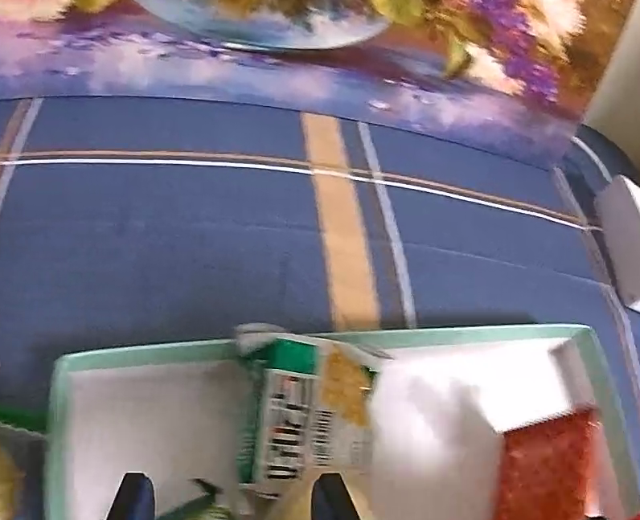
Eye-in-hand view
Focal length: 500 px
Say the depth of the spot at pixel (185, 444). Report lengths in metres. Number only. 0.194
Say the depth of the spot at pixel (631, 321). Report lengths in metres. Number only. 0.345
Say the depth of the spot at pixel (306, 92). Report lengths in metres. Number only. 0.349
